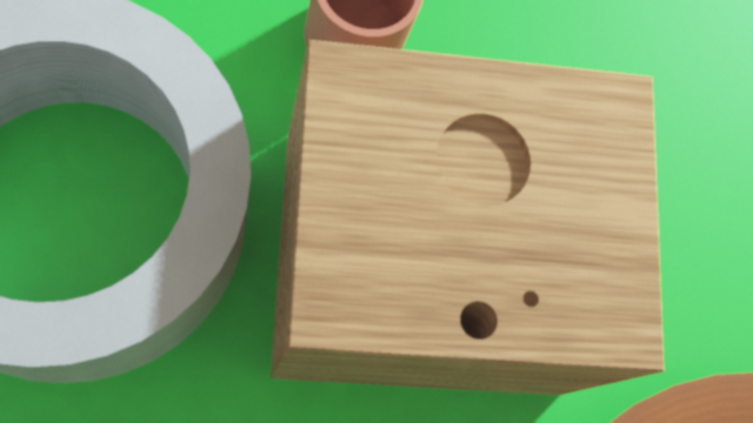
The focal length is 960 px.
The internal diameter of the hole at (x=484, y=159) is 2.6 cm.
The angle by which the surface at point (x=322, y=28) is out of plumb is 0°.
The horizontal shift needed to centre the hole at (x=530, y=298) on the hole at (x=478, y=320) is 1.5 cm.
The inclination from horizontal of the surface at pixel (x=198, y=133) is 0°.
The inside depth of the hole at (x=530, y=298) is 0.4 cm.
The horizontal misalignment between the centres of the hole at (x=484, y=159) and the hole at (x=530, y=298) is 3.9 cm.
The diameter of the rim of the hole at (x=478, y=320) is 1.0 cm.
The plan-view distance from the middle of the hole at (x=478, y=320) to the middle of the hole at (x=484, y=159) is 4.3 cm.
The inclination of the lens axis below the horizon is 72°.
